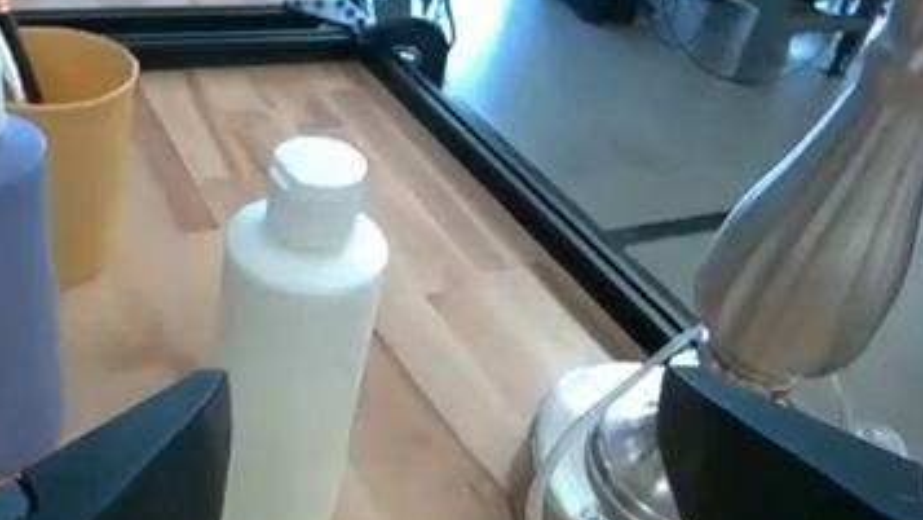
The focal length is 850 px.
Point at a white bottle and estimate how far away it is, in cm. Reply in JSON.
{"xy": [306, 252], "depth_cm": 24.0}
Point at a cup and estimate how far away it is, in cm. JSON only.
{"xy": [84, 65], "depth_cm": 41.2}
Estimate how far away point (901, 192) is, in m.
0.244
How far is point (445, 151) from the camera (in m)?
0.597
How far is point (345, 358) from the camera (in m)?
0.258
